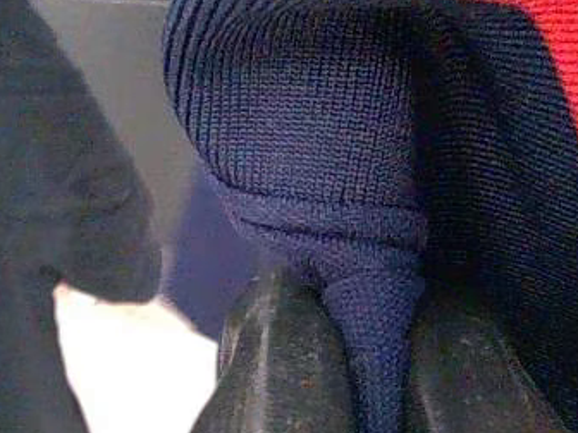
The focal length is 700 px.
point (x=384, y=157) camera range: 0.075m
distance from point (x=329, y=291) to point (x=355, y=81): 0.022m
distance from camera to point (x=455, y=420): 0.060m
